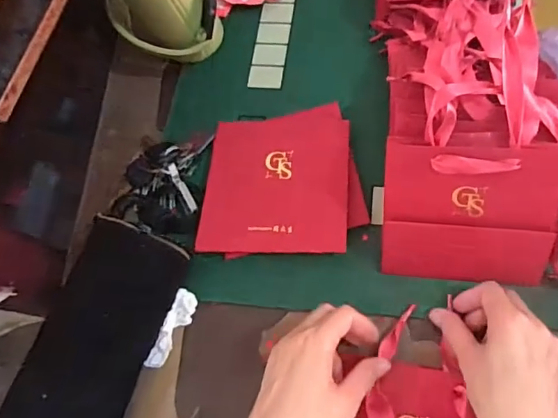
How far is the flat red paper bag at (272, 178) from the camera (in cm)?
46.9
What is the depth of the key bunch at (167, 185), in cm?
46.9
